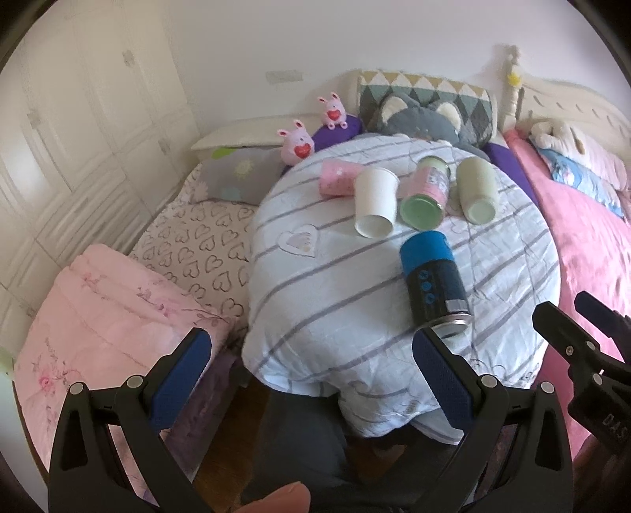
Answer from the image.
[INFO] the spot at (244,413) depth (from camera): 0.842 metres.
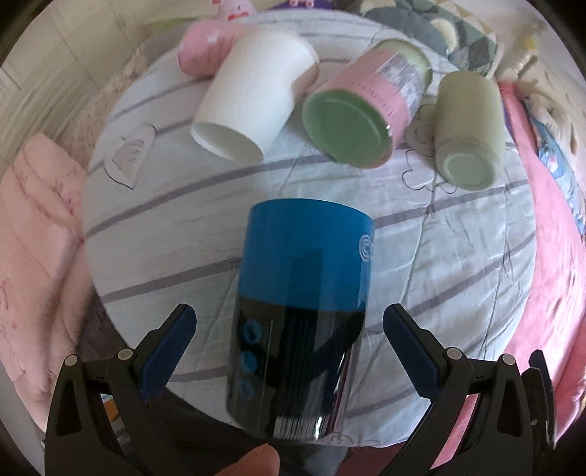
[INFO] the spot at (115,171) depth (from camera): 0.151 metres.
